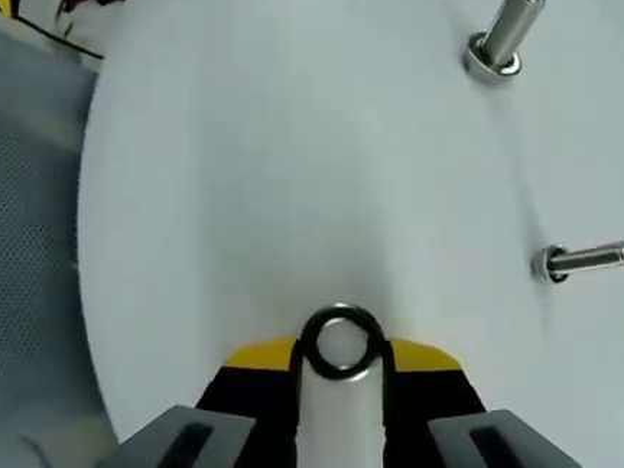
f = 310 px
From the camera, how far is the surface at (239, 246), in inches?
5.5

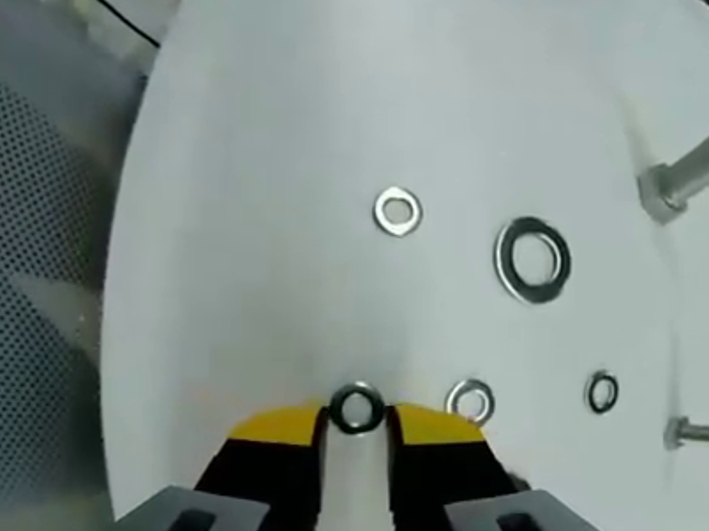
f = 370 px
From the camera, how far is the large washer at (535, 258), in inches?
5.5

